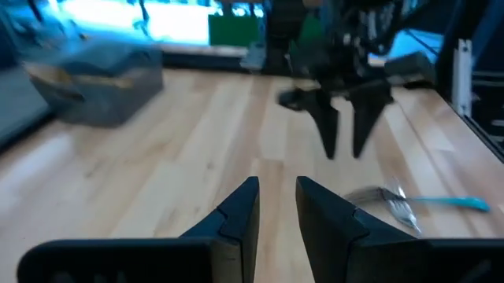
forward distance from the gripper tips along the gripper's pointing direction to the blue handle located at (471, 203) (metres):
0.170
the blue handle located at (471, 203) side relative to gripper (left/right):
right
